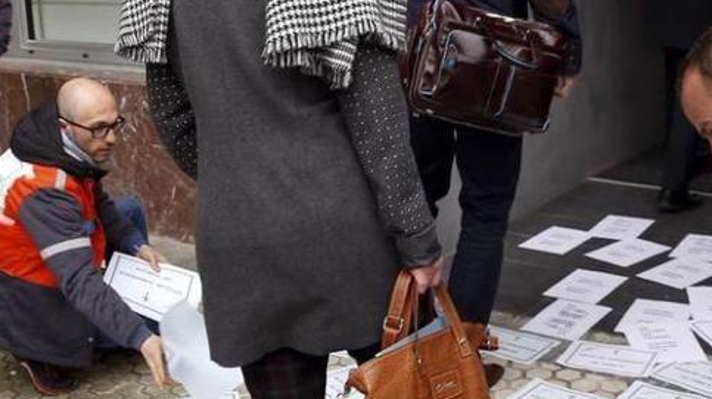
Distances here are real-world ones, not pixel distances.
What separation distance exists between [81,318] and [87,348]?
0.36ft

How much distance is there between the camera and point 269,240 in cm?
230

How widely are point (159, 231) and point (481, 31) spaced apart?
9.72ft

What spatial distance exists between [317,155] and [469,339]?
2.36 ft

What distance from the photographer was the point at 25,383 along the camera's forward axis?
429 cm

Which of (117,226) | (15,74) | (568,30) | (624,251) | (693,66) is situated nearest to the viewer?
(693,66)

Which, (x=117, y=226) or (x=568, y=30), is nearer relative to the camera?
(x=568, y=30)

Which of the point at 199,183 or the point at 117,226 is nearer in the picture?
the point at 199,183

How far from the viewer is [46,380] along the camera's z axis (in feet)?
13.7

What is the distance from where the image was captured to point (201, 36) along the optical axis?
7.49 ft

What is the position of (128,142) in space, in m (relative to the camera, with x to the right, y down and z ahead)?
(-1.17, -0.30, 5.95)

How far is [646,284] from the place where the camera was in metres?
4.88

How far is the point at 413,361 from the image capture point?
2316 mm

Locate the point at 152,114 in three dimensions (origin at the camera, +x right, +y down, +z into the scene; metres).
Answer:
(-0.46, -0.20, 2.63)

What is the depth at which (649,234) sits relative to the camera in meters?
5.61

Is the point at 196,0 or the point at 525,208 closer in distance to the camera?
the point at 196,0

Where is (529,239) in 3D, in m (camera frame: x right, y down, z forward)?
(0.85, 0.19, 5.59)

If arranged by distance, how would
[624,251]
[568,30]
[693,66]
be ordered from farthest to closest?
1. [624,251]
2. [568,30]
3. [693,66]

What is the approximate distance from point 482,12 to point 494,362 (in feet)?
4.37

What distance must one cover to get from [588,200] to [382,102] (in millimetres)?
4164

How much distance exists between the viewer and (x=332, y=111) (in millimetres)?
2309

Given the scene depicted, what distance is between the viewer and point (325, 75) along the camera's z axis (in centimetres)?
221

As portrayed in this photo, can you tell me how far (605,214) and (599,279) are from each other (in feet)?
3.49
